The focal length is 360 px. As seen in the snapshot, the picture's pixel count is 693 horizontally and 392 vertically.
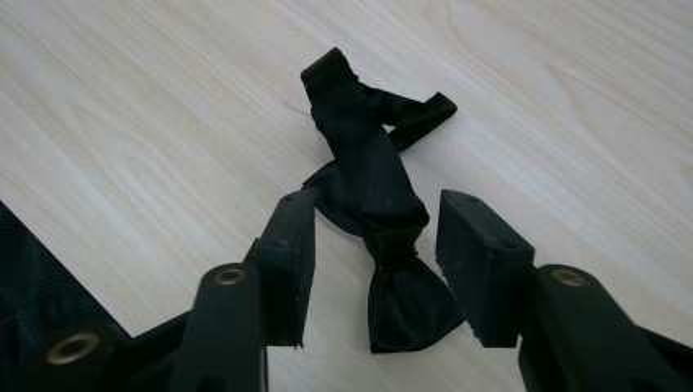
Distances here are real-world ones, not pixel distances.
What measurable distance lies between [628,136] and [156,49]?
0.273 m

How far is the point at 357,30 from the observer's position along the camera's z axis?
0.209 m

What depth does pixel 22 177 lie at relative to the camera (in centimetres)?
20.0

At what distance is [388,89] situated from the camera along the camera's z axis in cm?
20.1

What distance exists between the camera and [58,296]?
19.1cm

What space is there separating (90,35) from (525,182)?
0.885ft

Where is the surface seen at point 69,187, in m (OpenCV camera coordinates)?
(-0.155, -0.005, 0.198)

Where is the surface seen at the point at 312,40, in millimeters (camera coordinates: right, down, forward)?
(-19, -92, 209)

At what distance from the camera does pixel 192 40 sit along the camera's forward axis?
21.3 cm

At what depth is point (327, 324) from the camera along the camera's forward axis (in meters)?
0.177

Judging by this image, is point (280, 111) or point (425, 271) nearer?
point (425, 271)

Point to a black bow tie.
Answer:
(368, 185)

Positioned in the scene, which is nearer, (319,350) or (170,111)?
(319,350)

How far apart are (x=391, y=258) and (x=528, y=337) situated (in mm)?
92

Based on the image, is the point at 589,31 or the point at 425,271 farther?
the point at 589,31

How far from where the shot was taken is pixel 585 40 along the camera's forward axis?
201 mm

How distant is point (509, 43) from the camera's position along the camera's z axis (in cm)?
20.3

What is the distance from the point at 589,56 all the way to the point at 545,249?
114 mm
